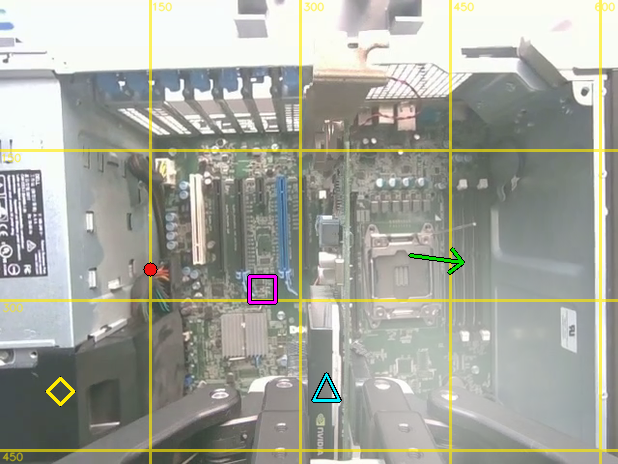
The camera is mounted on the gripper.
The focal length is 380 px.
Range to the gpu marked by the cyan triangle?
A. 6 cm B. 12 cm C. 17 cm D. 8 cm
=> B.
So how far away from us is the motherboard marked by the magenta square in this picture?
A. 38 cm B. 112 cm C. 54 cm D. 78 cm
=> A.
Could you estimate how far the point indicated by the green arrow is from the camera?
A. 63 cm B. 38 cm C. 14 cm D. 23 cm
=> B.
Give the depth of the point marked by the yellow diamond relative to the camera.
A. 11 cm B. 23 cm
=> B.
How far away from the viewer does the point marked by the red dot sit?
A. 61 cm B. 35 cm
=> B.
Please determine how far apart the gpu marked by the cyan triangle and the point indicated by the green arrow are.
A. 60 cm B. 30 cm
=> B.
